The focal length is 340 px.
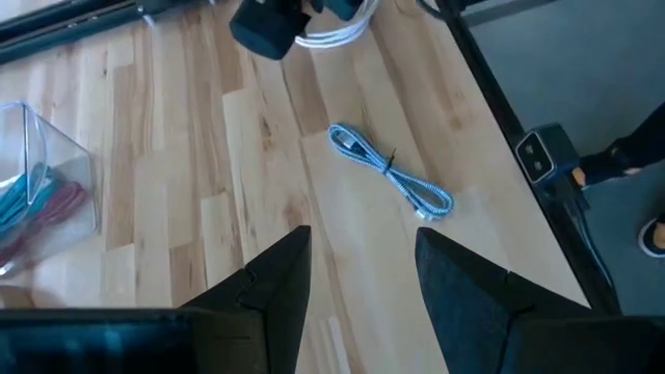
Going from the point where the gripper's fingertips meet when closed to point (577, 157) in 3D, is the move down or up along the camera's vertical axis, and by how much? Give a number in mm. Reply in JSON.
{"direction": "up", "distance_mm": 49}

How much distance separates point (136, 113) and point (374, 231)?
0.376 m

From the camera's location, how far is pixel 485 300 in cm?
6.6

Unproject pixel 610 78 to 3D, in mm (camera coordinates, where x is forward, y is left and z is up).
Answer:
(1328, -1101, 448)

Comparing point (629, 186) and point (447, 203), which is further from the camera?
point (629, 186)

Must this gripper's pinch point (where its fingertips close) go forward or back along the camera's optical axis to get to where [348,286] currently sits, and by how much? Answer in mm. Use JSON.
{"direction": "forward", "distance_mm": 235}

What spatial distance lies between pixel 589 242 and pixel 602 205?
1.085 meters

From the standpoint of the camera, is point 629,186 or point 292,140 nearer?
point 292,140

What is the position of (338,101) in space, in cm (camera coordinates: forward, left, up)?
(42.7, -0.4, 11.3)

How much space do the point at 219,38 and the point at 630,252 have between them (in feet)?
4.451

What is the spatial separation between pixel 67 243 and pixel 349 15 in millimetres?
436

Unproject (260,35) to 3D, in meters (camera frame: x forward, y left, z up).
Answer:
(0.335, 0.075, 0.155)

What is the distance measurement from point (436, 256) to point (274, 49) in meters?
0.316

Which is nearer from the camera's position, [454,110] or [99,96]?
[454,110]

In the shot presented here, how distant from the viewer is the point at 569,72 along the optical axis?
1.367 meters

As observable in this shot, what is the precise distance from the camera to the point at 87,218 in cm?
42.4

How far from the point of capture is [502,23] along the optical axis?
1.506 meters

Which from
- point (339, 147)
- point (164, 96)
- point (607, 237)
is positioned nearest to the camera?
point (339, 147)

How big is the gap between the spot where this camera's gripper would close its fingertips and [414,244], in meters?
0.253

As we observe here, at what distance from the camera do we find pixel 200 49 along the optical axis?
499mm

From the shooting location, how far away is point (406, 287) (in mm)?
335

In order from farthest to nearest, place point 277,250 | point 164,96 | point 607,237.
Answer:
point 607,237 → point 164,96 → point 277,250

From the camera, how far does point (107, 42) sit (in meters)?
0.540

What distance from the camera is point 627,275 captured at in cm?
107.0

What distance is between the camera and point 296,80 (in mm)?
450

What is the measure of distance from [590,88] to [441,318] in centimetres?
164.5

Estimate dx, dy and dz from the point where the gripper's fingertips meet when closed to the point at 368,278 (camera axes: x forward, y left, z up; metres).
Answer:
(0.235, -0.024, -0.071)
